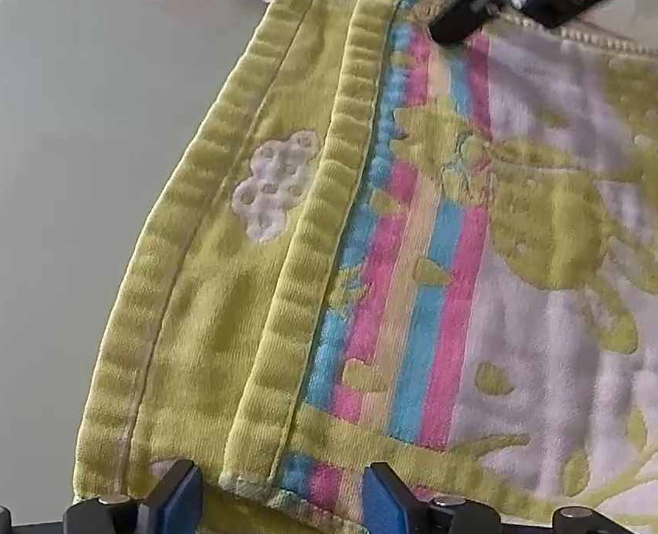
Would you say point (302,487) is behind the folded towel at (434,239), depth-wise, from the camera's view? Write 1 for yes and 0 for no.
0
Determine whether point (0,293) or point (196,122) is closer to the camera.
Point (0,293).
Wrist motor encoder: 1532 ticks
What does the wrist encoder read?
The wrist motor encoder reads 1532 ticks.
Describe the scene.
A yellow-green, white, pink and blue patterned cloth lies on a plain grey surface, with its left part folded over. Black gripper parts with blue tips show along the bottom edge, and another dark object pokes in at the top.
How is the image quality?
Slightly soft, but clear enough.
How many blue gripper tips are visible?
There are two blue gripper tips visible.
